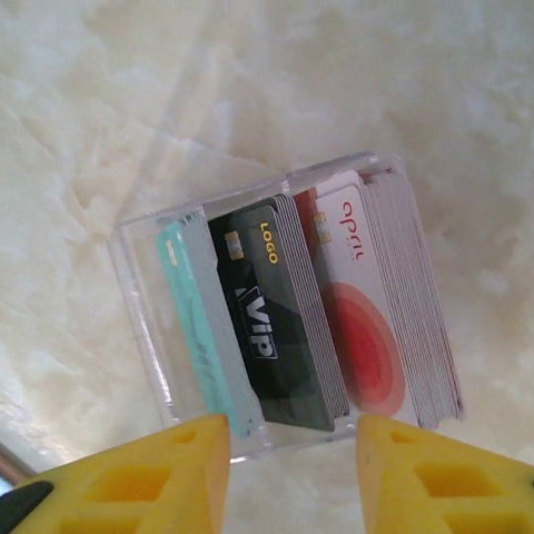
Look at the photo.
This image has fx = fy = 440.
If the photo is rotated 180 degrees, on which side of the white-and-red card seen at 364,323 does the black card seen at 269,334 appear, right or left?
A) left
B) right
B)

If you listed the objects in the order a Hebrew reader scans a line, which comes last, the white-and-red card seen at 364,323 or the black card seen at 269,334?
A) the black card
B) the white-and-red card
A)

